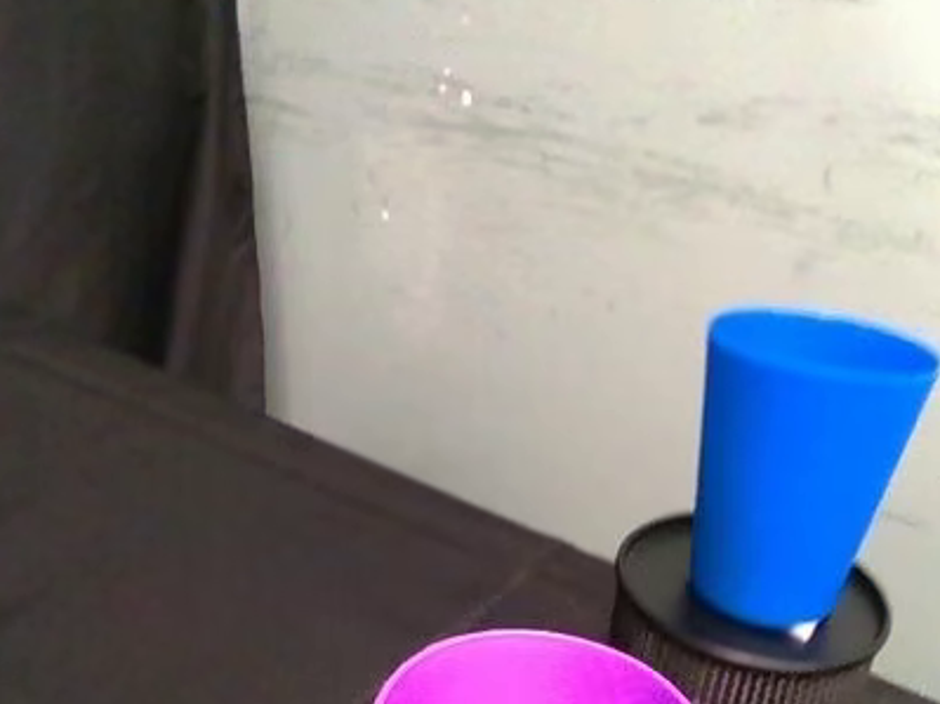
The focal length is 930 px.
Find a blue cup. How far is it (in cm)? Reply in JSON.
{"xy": [811, 396], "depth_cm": 23.6}
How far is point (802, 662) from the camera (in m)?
0.26
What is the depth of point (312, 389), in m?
1.02
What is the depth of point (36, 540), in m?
0.45
